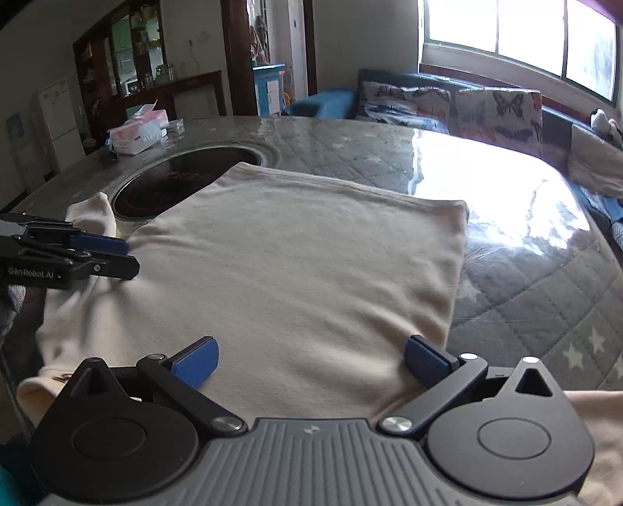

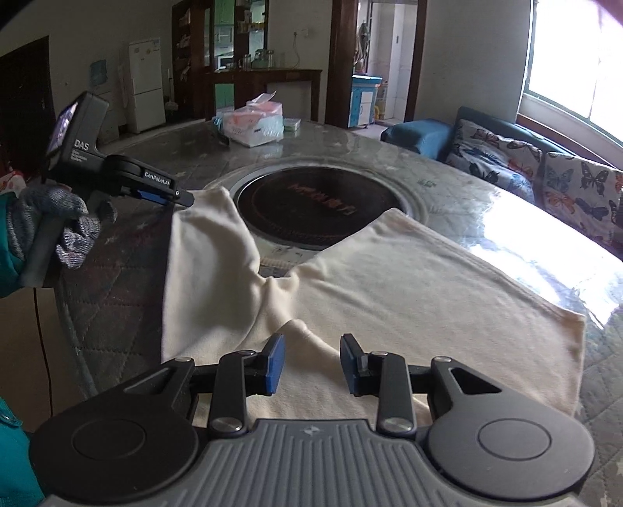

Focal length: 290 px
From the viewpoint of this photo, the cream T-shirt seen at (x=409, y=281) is 26.2cm away.
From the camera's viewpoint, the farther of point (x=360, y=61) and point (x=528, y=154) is point (x=360, y=61).
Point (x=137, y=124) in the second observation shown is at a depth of 332.3cm.
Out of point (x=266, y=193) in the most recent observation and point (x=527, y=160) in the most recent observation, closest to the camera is point (x=266, y=193) in the most recent observation.
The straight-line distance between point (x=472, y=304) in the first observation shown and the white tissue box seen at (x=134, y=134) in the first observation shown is 66.8cm.
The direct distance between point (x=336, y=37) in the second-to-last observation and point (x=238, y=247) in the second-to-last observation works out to 220.4cm.
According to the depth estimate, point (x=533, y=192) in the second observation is 135.7cm from the camera.
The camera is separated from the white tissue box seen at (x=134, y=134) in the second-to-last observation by 49.2cm.
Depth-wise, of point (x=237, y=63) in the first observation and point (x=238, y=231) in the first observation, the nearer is point (x=238, y=231) in the first observation.
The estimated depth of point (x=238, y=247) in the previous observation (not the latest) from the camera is 23.2cm.
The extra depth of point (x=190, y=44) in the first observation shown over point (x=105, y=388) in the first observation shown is 191.4cm.
